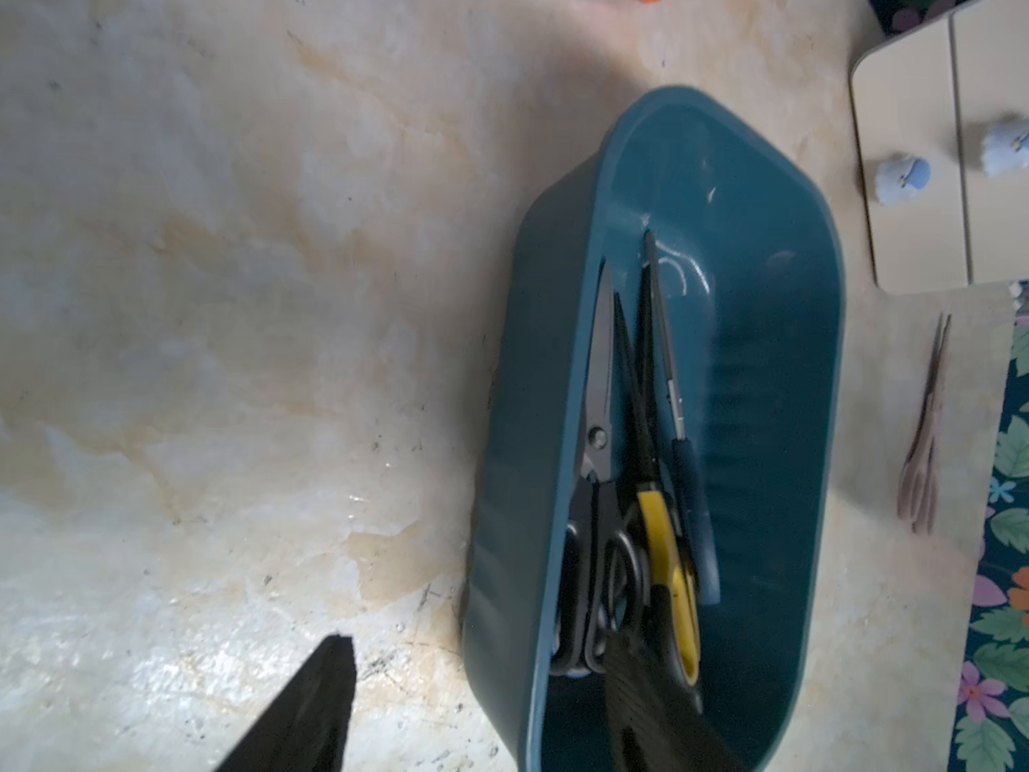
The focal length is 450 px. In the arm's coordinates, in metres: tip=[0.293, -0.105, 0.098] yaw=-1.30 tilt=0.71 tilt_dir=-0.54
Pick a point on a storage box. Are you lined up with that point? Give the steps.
Storage box: pixel (767, 384)
Spot straight below the gripper: (367, 542)
Gap right in the image ≈ 0.196 m
Gap up in the image ≈ 0.056 m
Image right, in the arm's axes = (cos(yaw), sin(yaw)) = (cos(-1.30), sin(-1.30)) = (0.267, -0.964)
Image up, in the arm's axes = (-sin(yaw), cos(yaw)) = (0.964, 0.267)
Move = gap right · image right + gap up · image up = 0.196 · (0.267, -0.964) + 0.056 · (0.964, 0.267) = (0.106, -0.174) m
Target = tip + move = (0.293, -0.105) + (0.106, -0.174) = (0.399, -0.279) m
Length of the move = √(0.106² + (-0.174)²) = 0.204 m
Lined up (within 0.02 m)? 0.204 ≥ 0.02, so no
